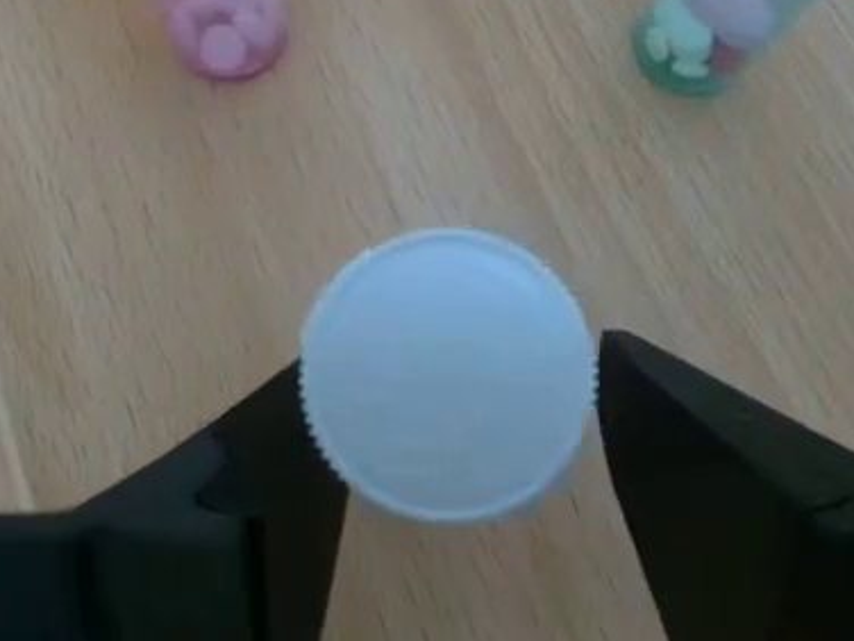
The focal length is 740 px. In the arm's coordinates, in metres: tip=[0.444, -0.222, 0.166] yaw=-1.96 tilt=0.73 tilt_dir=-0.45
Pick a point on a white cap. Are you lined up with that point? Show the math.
White cap: at (448, 353)
Spot straight below the gripper: (481, 365)
Offset right in the image ≈ -0.010 m
Offset up in the image ≈ -0.007 m
Image right, in the arm's axes = (cos(yaw), sin(yaw)) = (cos(-1.96), sin(-1.96)) = (-0.379, -0.925)
Image up, in the arm's axes = (-sin(yaw), cos(yaw)) = (0.925, -0.379)
Move = offset right × image right + offset up × image up = -0.010 × (-0.379, -0.925) + (-0.007) × (0.925, -0.379) = (-0.003, 0.012) m
Target = tip + move = (0.444, -0.222) + (-0.003, 0.012) = (0.441, -0.210) m
Distance to move = √((-0.003)² + 0.012²) = 0.012 m
Lined up (within 0.02 m)? 0.012 < 0.02, so yes
